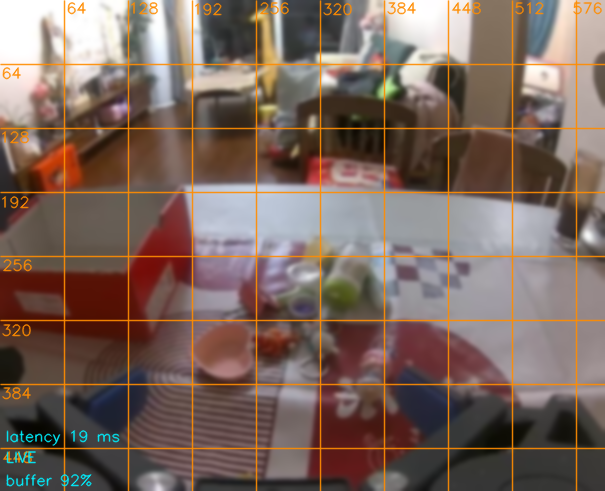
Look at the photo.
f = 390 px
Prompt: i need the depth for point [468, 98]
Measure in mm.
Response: 2011

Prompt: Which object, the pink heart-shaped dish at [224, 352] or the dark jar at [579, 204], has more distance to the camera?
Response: dark jar

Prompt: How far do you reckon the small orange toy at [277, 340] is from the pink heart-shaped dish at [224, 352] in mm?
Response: 59

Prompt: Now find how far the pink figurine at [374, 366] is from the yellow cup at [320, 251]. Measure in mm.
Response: 208

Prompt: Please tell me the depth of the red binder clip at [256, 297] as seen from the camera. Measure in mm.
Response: 467

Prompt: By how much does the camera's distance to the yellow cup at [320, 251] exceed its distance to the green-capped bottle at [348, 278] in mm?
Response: 73

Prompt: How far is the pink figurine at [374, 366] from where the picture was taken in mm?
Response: 369

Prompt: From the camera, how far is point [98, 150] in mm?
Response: 3305

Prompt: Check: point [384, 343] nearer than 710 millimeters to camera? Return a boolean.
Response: True

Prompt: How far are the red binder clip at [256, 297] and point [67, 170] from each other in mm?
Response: 2793

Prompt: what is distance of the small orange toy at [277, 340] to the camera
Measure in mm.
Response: 423

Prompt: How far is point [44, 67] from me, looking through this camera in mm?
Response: 2585

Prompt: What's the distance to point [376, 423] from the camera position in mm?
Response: 338

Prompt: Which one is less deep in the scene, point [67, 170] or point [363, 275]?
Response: point [363, 275]

